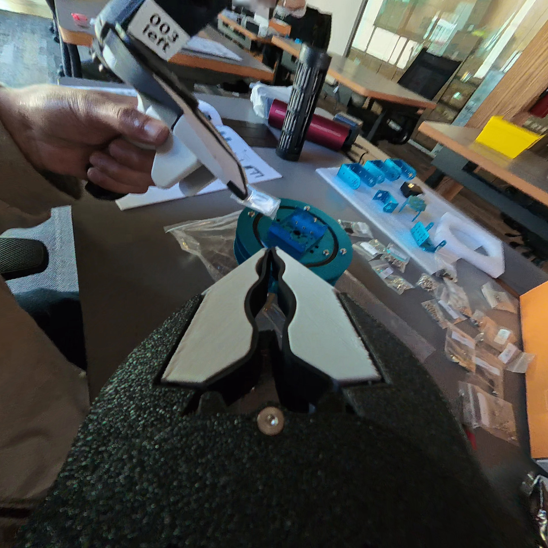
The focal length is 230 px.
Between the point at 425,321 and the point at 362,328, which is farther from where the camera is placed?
the point at 425,321

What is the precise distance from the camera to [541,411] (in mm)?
238

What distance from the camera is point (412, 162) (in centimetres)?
311.8

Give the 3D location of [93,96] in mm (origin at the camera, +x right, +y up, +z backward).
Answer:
(-135, 133, -172)

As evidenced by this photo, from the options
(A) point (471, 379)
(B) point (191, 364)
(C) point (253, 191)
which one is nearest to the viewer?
(B) point (191, 364)

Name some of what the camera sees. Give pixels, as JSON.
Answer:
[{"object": "black mesh tube", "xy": [302, 103]}, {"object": "large clear bag", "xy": [207, 237]}, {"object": "blue U-shaped bracket", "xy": [296, 231]}]

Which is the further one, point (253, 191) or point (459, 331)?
point (459, 331)

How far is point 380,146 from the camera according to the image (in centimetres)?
320.4

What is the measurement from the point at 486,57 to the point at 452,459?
4.861m

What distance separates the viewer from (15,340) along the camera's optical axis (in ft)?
0.695

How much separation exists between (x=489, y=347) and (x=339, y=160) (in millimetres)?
485

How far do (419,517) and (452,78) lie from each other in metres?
4.915

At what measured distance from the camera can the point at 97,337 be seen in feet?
0.657

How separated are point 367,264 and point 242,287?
0.968ft

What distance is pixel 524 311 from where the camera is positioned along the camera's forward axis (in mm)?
360

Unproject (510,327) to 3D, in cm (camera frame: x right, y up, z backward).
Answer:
(34.5, -7.8, -33.7)

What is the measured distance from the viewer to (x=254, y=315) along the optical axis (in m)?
0.109

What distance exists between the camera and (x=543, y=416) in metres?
0.234
